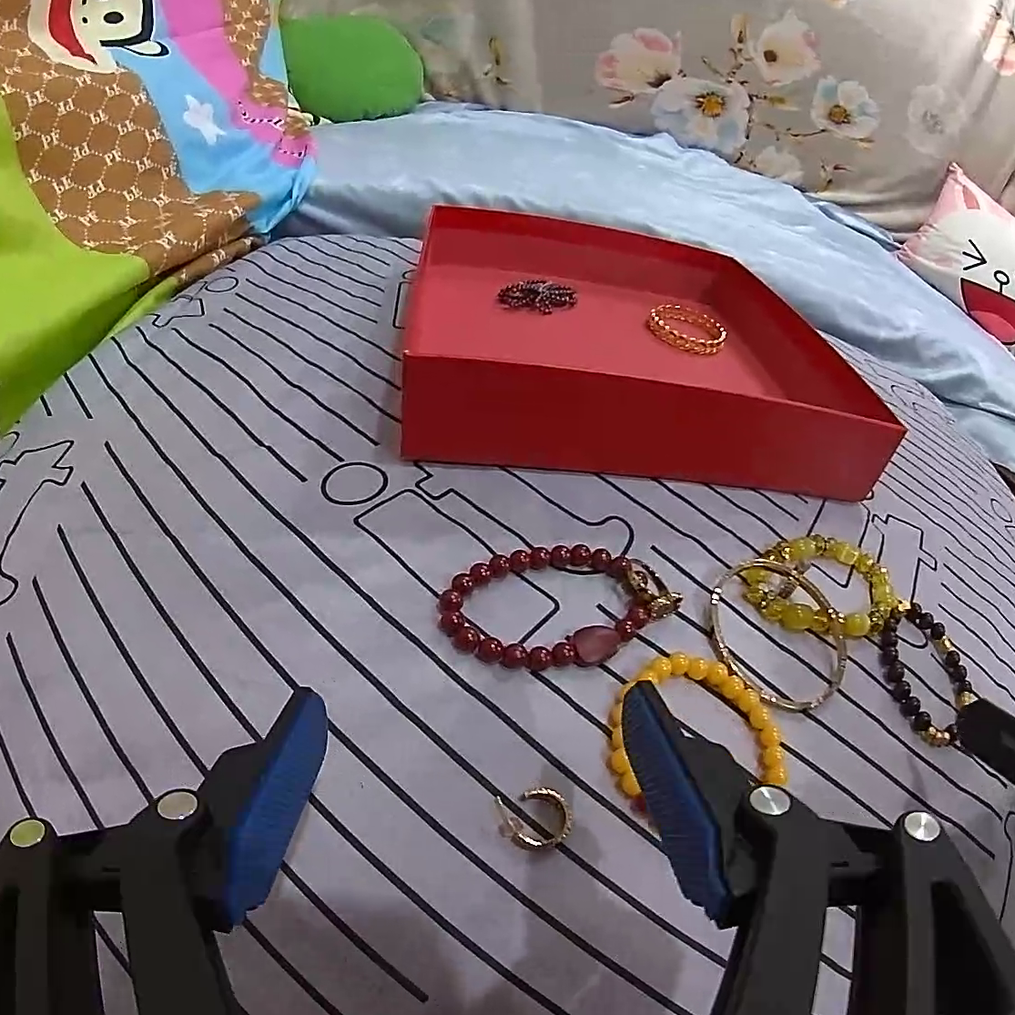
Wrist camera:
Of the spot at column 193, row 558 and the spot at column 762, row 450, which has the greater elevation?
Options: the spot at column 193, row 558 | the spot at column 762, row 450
the spot at column 762, row 450
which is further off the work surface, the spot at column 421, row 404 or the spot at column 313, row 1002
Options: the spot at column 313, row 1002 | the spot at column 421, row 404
the spot at column 421, row 404
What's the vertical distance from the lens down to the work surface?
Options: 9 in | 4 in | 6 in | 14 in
6 in
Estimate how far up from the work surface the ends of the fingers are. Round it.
1 in.
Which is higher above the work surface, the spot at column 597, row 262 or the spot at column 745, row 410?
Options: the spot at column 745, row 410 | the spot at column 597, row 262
the spot at column 745, row 410
